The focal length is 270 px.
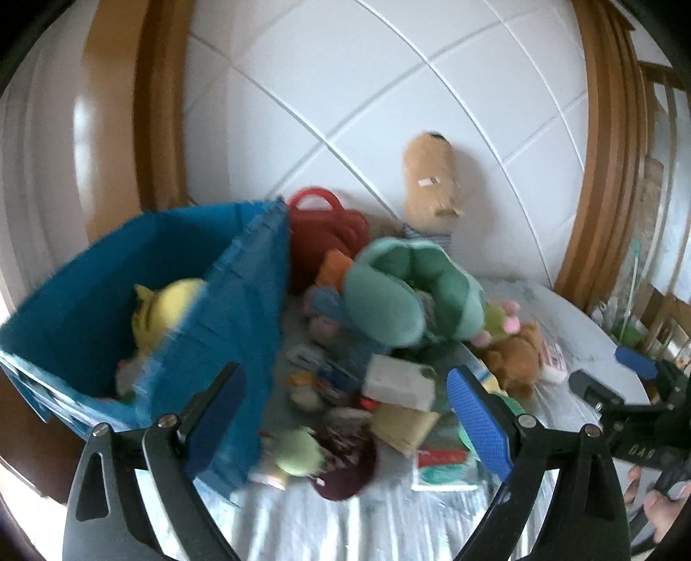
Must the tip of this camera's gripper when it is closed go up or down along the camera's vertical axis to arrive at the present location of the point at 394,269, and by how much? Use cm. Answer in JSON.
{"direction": "up", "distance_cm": 7.6}

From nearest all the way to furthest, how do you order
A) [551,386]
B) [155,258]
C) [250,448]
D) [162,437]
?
[162,437] → [250,448] → [551,386] → [155,258]

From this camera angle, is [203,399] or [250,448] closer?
[203,399]

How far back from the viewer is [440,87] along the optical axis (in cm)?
58.5

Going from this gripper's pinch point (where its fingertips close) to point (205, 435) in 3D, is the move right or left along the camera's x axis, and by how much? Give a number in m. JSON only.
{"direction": "left", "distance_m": 0.045}

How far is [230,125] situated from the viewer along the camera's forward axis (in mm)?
614

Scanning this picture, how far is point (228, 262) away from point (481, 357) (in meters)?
0.478

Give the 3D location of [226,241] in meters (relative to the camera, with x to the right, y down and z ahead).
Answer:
(-0.299, -0.124, 0.618)

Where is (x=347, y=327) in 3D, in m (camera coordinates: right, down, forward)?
(0.005, 0.070, 0.495)

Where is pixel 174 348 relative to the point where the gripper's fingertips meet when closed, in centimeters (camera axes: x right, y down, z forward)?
(-12.1, 0.7, 2.7)

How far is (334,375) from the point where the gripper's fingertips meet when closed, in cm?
32.4

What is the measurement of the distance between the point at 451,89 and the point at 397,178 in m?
0.356

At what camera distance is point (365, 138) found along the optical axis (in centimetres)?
67.4

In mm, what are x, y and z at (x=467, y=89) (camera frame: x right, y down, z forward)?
(387, -629, 581)

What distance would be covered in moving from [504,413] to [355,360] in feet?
1.290

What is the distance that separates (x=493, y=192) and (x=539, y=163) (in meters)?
0.256

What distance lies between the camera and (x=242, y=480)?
23.7 cm

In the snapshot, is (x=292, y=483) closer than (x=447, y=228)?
Yes

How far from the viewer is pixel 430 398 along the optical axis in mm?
365

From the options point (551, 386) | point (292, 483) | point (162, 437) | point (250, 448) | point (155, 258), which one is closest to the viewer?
point (162, 437)

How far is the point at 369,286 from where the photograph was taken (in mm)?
453

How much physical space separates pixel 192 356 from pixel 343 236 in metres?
0.550

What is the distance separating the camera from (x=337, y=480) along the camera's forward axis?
287 mm

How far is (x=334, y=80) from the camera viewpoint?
575mm

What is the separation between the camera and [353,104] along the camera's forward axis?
618 millimetres

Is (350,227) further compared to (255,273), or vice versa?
(350,227)

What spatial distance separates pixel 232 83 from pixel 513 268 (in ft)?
3.930
